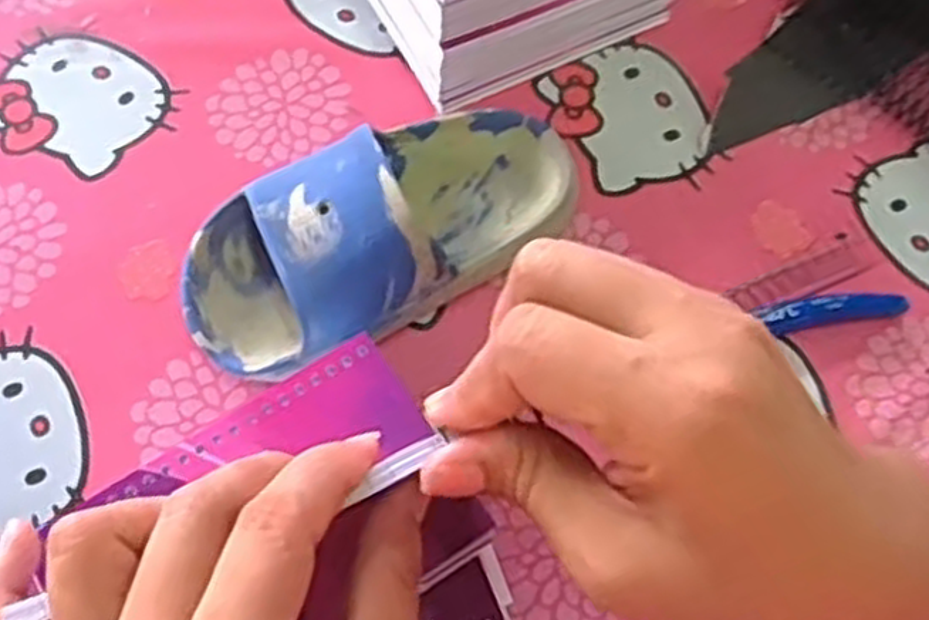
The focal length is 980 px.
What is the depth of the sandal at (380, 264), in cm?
41.0
